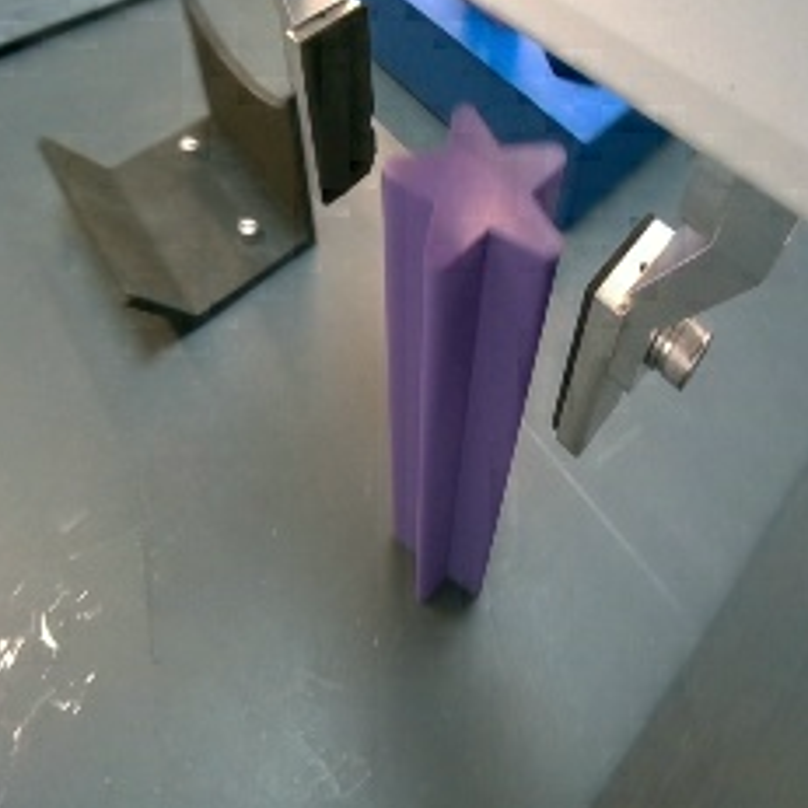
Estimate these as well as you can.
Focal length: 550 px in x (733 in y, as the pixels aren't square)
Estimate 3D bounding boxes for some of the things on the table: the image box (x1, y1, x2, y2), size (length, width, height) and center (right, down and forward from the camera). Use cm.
purple star-shaped prism: [385, 108, 567, 598]; [4.0, 3.8, 14.9]; [1.6, 0.4, 18.3] cm

